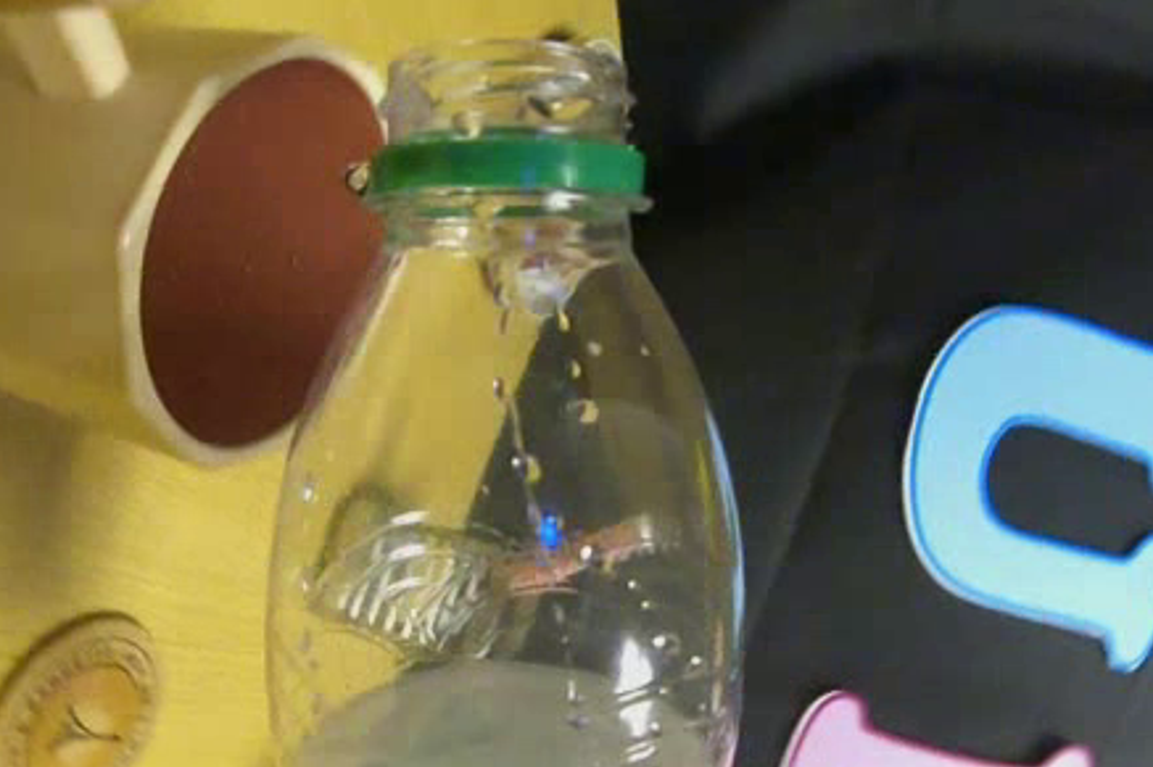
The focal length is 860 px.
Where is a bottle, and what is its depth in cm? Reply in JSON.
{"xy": [510, 520], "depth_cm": 9.1}
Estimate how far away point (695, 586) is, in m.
0.10
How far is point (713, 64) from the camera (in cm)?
77.0
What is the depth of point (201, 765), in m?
0.37
